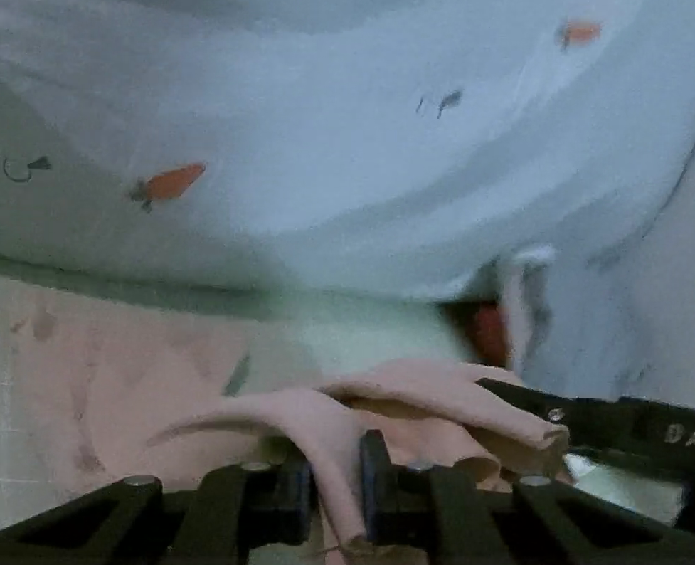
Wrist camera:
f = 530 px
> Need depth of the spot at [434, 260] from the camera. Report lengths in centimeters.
About 63.7cm
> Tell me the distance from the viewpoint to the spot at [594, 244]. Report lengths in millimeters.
About 749mm
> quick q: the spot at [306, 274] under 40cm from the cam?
No
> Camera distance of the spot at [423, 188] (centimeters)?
About 52.5cm
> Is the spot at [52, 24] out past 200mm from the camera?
Yes
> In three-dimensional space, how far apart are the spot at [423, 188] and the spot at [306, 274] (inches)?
About 6.0in
